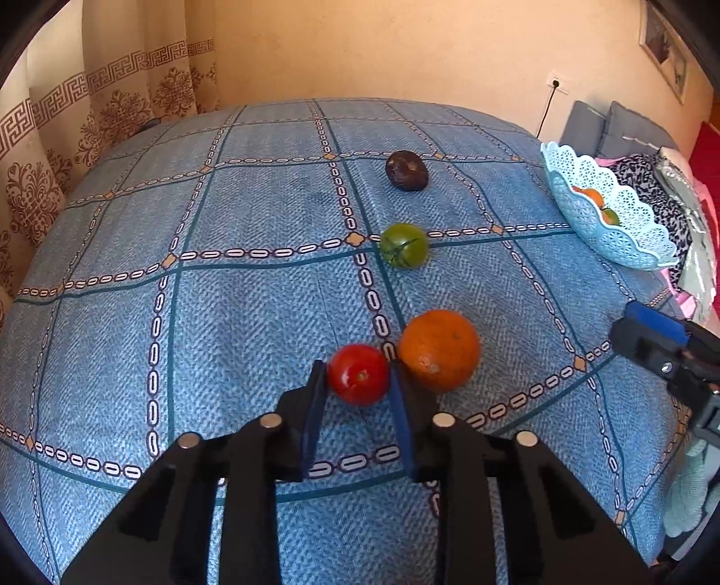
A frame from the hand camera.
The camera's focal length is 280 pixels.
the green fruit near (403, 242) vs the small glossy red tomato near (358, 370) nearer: The small glossy red tomato
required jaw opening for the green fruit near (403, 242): 3.0 centimetres
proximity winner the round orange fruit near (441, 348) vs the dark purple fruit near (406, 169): The round orange fruit
